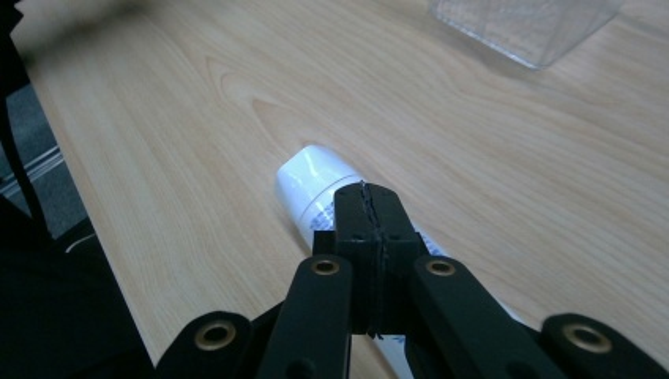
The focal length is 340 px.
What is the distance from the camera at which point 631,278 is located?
14.7 centimetres

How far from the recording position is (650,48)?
206mm

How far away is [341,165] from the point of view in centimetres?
16.5

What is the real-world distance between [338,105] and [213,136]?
0.086 meters

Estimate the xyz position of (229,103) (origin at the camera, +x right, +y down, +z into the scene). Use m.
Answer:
(-0.074, -0.062, 0.244)

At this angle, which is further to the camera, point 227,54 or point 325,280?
point 227,54

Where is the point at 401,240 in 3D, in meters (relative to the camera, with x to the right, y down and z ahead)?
(0.016, 0.011, 0.078)

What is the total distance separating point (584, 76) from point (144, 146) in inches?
11.29

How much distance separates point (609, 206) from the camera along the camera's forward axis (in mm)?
164

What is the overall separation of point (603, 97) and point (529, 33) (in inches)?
2.19

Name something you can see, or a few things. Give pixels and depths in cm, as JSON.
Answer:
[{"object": "white tube", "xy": [311, 185], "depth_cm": 15.5}]

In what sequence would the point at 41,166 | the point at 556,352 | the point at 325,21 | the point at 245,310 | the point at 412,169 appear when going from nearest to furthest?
the point at 556,352 → the point at 245,310 → the point at 412,169 → the point at 325,21 → the point at 41,166

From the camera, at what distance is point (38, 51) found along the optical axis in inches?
12.69

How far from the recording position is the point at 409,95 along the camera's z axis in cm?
21.9

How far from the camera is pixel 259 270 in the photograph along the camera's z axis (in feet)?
0.581

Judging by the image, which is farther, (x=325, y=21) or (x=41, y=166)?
(x=41, y=166)

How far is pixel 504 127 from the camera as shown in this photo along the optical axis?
0.642ft

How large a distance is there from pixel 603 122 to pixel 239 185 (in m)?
0.209
